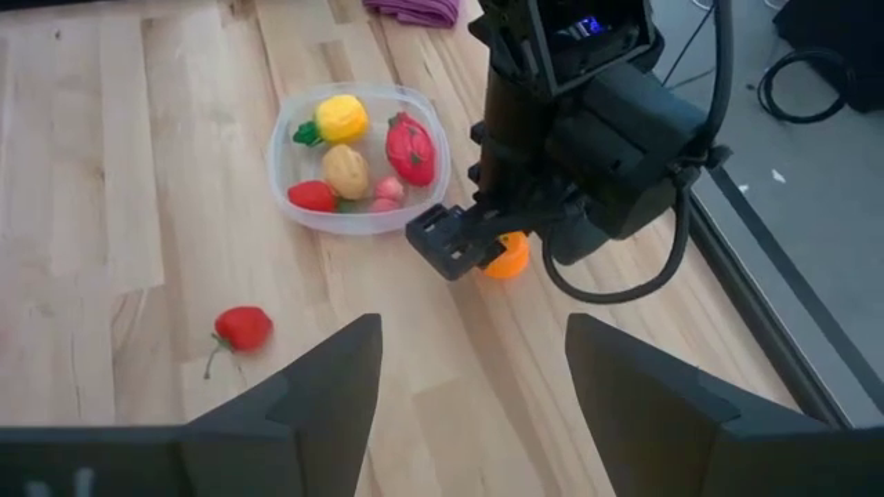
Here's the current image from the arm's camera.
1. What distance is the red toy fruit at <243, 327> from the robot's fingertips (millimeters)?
316
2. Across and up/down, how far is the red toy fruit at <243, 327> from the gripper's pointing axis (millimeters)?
173 left / 134 down
